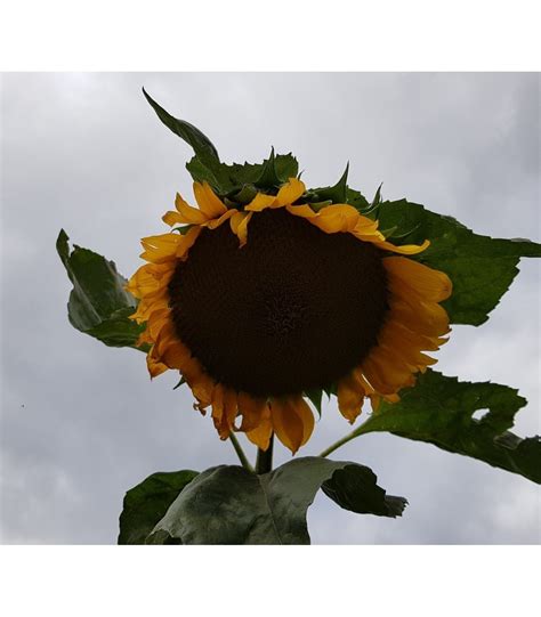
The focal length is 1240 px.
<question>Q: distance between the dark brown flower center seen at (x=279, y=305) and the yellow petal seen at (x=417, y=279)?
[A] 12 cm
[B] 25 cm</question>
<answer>A</answer>
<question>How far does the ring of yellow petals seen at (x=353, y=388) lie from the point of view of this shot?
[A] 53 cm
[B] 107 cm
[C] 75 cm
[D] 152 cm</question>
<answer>B</answer>
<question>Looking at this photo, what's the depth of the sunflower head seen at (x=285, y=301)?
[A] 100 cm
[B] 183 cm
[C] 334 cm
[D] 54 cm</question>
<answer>A</answer>
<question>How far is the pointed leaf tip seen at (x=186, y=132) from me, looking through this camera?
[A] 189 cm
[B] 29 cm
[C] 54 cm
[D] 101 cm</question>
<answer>D</answer>
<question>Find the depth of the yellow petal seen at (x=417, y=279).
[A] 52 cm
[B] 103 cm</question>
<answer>B</answer>
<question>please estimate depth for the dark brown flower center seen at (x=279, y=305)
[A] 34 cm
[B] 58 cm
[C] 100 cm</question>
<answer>C</answer>
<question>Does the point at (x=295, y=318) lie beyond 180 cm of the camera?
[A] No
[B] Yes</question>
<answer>A</answer>
